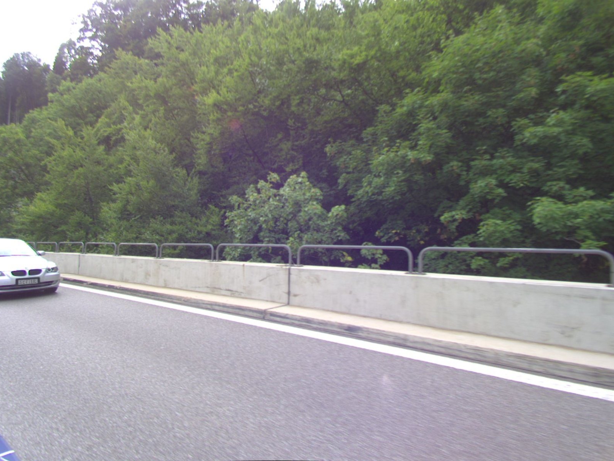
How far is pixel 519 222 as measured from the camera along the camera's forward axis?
24.3 feet

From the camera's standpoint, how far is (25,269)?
10481 millimetres

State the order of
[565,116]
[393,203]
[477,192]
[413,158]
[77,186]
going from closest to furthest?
[565,116]
[413,158]
[477,192]
[393,203]
[77,186]

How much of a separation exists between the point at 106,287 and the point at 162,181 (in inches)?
206

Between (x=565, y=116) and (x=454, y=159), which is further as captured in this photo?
(x=454, y=159)

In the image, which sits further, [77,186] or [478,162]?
[77,186]

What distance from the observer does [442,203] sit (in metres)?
10.1

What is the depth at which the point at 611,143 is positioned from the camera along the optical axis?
737 centimetres

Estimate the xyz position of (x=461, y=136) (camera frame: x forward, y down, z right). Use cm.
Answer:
(877, -203, 340)

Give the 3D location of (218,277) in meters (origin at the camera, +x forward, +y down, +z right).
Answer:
(8.35, 1.02, -1.96)

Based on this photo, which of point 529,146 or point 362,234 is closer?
point 529,146

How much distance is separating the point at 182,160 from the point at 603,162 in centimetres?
1591

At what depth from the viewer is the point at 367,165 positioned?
11.1 meters

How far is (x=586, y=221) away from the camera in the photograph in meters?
6.24

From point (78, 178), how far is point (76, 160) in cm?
152

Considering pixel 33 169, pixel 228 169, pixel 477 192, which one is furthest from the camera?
pixel 33 169

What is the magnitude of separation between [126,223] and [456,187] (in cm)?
1323

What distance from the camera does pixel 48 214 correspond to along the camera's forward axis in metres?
22.1

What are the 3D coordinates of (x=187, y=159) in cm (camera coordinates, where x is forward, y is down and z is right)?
(1987, -366, -635)

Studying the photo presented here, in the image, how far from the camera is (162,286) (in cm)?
964

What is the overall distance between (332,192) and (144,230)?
738 centimetres

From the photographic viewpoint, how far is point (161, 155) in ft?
49.0

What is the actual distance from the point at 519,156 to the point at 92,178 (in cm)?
2377
